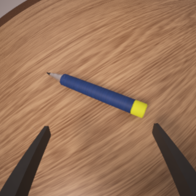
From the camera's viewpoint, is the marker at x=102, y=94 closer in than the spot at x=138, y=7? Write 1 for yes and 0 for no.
1
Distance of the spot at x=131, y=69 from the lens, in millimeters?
around 175 millimeters
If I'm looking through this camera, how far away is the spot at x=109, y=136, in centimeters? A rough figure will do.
around 14 centimeters
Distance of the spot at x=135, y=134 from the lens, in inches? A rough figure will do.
around 5 inches
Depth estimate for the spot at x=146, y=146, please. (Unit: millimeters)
around 129 millimeters
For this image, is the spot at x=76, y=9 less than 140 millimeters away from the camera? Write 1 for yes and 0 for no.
0
